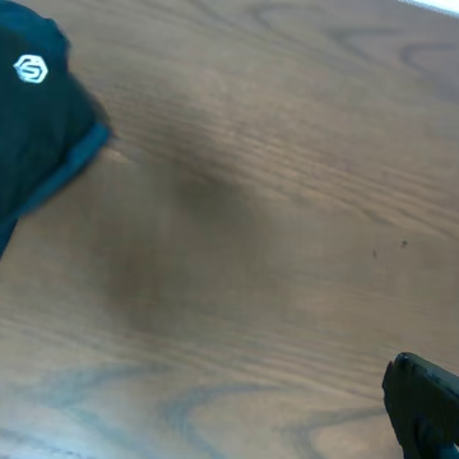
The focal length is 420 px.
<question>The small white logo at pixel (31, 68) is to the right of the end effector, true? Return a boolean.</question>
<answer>False</answer>
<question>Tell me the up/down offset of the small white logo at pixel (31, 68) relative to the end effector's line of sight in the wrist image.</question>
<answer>Up: 4.5 cm</answer>
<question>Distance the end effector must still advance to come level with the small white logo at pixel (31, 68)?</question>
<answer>26.2 cm</answer>
